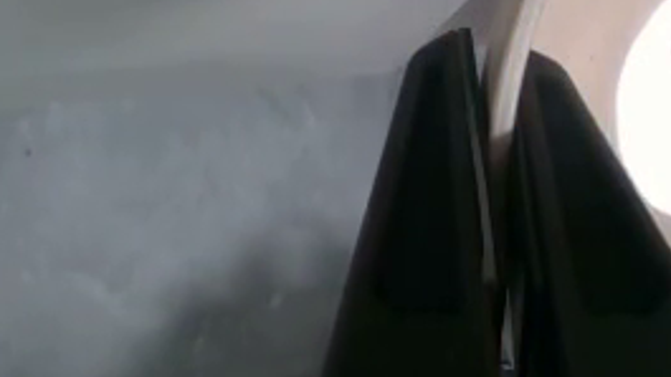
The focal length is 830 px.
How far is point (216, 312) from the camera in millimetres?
742

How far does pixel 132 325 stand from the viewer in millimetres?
728

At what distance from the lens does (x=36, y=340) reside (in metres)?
0.712

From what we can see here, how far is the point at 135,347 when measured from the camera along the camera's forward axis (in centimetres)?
72.8

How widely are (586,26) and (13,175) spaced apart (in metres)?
0.646

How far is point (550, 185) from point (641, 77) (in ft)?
0.284

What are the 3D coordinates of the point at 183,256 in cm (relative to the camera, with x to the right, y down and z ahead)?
(-12.9, 5.7, 73.9)

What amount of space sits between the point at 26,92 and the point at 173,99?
0.174m

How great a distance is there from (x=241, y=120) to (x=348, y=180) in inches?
4.40

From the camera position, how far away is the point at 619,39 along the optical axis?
0.158 m

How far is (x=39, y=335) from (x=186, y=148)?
0.629ft

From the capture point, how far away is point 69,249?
72.0 cm

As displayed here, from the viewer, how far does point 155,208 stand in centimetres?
73.6

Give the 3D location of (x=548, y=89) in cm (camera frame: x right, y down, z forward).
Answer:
(2.7, -1.2, 10.1)

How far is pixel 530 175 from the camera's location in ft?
0.305

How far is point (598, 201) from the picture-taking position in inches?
3.51

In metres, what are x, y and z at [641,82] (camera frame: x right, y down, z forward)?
(0.064, -0.022, 0.165)
